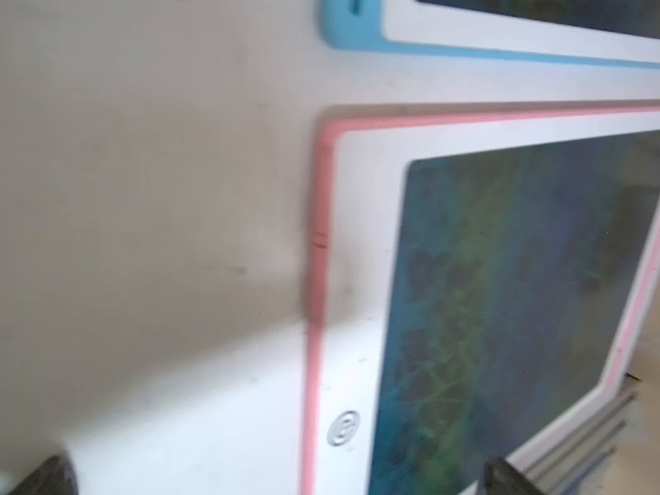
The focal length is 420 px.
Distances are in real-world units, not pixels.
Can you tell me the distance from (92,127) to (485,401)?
0.202m

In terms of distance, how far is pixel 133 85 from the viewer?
0.242 ft

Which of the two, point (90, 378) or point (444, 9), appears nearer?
point (90, 378)

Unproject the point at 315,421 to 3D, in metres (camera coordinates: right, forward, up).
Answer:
(-0.006, 0.139, -0.054)

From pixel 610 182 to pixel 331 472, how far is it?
17.3 centimetres

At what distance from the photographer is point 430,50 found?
11.4 centimetres

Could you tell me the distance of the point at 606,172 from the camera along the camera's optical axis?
20.3cm

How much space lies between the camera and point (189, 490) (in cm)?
11.5

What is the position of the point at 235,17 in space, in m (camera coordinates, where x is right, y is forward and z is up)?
(-0.019, 0.081, 0.043)

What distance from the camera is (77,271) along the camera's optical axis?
7.8 cm

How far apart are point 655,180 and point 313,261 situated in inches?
8.74

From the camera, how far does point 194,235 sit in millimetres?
91

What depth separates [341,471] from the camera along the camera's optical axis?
15.7 cm

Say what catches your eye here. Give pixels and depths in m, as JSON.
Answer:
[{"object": "pink-edged writing tablet", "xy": [521, 326], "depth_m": 0.206}]

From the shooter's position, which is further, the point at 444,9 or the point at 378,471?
the point at 378,471

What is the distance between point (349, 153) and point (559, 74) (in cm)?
9.4

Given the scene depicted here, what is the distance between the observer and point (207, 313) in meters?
0.100

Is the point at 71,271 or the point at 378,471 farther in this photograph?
the point at 378,471
